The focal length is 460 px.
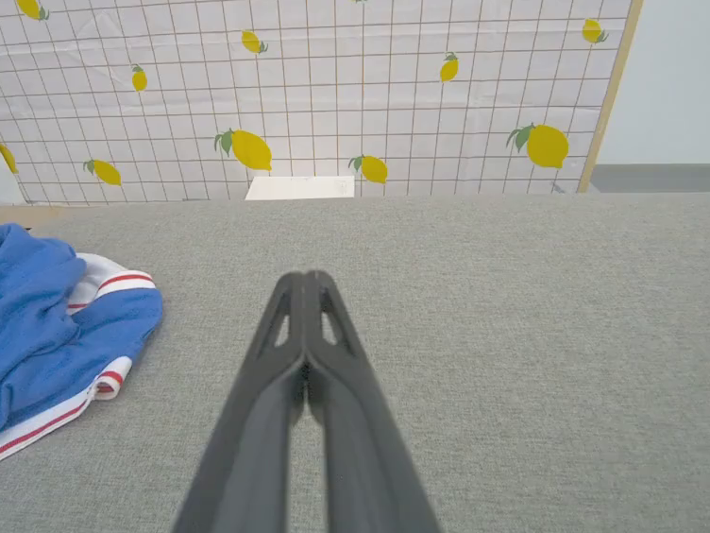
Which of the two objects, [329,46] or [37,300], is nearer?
[37,300]

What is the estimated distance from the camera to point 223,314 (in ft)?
1.032

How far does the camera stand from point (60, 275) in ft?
0.920

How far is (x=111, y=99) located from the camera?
0.855 metres

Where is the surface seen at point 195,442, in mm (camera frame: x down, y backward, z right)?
(95, -239, -85)

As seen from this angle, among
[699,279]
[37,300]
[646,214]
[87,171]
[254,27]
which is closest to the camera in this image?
[37,300]

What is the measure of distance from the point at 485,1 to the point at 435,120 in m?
0.212

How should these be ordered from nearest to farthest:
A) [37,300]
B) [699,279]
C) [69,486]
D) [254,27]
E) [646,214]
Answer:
1. [69,486]
2. [37,300]
3. [699,279]
4. [646,214]
5. [254,27]

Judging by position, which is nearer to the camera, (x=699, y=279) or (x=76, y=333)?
(x=76, y=333)

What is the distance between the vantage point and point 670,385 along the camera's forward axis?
277 millimetres

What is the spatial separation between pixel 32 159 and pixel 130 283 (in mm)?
871

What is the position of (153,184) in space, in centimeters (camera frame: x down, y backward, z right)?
(-18.6, -97.8, -45.4)

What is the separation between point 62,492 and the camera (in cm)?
21.6

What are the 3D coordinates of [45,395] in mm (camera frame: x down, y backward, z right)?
(74, -240, -176)

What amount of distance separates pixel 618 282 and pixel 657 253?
0.195 feet

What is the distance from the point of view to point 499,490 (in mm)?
227

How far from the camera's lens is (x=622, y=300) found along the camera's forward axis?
333 mm

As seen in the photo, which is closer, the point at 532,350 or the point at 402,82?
the point at 532,350

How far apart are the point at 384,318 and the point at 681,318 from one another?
18.9 centimetres

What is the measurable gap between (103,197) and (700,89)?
1336 mm

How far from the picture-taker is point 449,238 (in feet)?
1.302

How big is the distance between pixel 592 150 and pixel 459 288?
0.759m

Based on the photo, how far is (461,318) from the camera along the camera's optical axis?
1.035 feet
